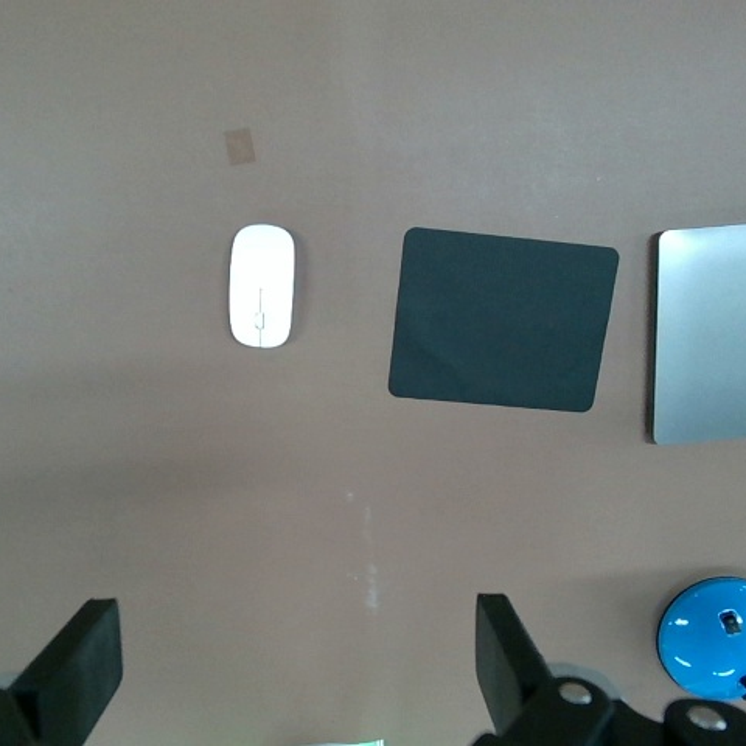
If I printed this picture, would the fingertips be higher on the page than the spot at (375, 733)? yes
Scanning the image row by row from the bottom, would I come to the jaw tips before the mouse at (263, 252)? yes
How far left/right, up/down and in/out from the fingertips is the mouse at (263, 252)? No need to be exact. left by 6 cm, up by 14 cm and forward by 41 cm
